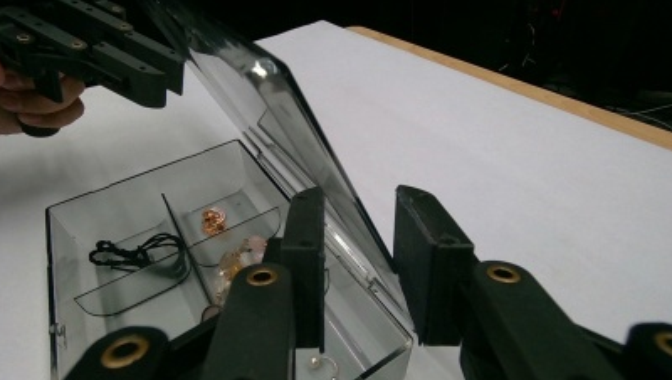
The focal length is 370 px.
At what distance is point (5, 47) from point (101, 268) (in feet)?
0.431

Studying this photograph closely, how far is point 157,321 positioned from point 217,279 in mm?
39

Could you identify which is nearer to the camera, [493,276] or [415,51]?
[493,276]

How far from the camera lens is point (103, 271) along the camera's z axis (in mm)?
224

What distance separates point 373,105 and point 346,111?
0.030m

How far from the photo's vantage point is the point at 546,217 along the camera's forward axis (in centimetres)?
24.8

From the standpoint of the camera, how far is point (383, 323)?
0.154 m

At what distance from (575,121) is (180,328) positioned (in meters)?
0.360

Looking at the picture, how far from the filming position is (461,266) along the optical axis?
73mm

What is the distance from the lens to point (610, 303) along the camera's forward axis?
19.8cm

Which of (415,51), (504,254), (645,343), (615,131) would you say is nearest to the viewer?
(645,343)

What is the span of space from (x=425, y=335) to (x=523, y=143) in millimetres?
284

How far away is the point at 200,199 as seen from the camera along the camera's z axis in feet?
0.864

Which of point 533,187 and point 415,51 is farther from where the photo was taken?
point 415,51

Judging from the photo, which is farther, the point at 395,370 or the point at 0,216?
the point at 0,216

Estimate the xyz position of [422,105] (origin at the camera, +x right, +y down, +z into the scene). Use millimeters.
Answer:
(88, -86, 374)

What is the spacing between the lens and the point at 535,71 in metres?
1.679

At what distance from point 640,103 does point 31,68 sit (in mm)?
2047

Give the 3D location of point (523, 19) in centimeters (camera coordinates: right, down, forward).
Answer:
(78.6, -71.7, 154.2)

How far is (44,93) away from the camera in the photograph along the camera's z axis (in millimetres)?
203

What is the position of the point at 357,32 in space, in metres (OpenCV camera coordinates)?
(0.032, -0.244, 0.567)

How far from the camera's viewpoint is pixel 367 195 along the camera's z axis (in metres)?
0.273

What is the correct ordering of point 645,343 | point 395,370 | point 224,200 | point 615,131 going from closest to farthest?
point 645,343
point 395,370
point 224,200
point 615,131
